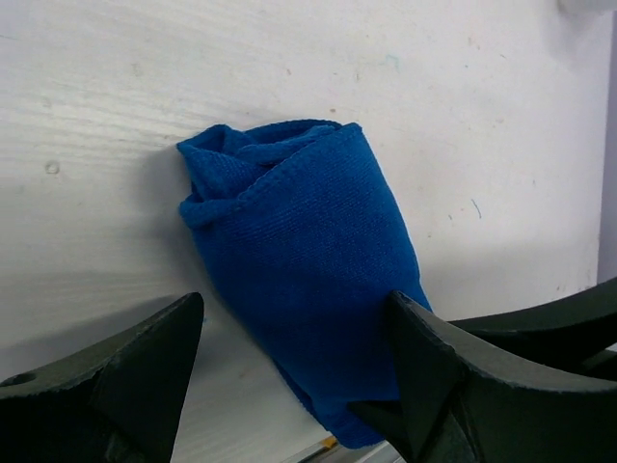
**What distance separates the spot at [210, 44] from the camera?**
6.1 inches

**What's the z-distance of the spot at [336, 279] from the camera?**
5.5 inches

**Estimate, in the real 3D scene, the distance from the short thick roll seen at [300, 261] to the spot at [210, 44].**
3.9 inches

**Give me the range from the camera to the spot at [499, 243].**
14.0 inches

**Give the range difference of the spot at [322, 436] relative to the spot at [297, 319].**
2.7 inches

